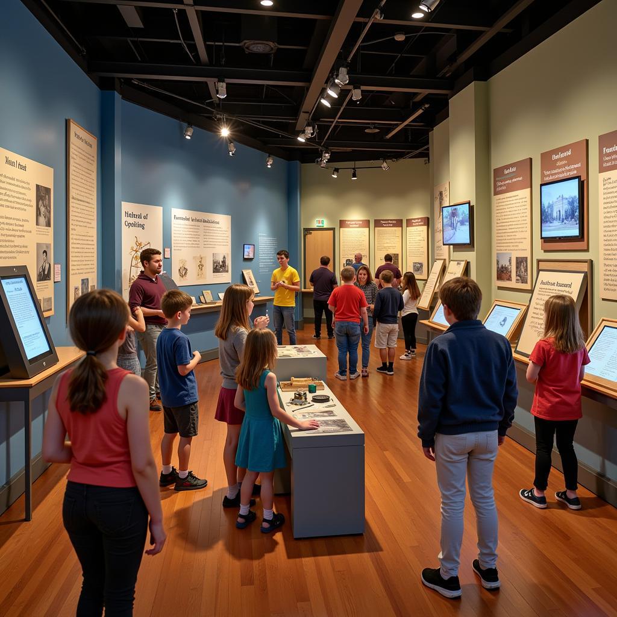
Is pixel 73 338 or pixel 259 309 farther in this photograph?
pixel 259 309

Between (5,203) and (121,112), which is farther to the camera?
(121,112)

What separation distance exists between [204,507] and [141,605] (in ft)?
3.55

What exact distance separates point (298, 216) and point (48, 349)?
30.2 ft

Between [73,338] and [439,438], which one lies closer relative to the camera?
[73,338]

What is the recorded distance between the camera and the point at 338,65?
230 inches

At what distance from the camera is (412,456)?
14.9ft

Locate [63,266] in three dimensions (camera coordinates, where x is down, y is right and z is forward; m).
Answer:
(-0.42, -2.43, 5.17)

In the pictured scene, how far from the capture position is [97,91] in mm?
6418

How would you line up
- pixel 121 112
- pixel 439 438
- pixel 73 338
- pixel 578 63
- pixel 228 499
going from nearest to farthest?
pixel 73 338 → pixel 439 438 → pixel 228 499 → pixel 578 63 → pixel 121 112

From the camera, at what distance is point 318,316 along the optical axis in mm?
11203

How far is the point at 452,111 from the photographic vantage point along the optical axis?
6.95 meters

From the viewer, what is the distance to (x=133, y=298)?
5.58 meters

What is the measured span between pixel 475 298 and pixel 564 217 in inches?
100

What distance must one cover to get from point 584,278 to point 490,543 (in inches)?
98.9

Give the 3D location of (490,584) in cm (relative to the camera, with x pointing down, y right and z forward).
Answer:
(138, 91, 260)

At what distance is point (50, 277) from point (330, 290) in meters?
6.78

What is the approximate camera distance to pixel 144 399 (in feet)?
5.47

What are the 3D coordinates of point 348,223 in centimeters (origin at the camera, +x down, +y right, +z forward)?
(-212, 100, 1306)

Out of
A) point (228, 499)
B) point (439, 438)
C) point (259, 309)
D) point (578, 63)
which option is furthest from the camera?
point (259, 309)

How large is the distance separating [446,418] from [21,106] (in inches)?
157

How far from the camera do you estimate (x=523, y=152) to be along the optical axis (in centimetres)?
537

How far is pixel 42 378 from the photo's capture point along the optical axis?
3.31 m
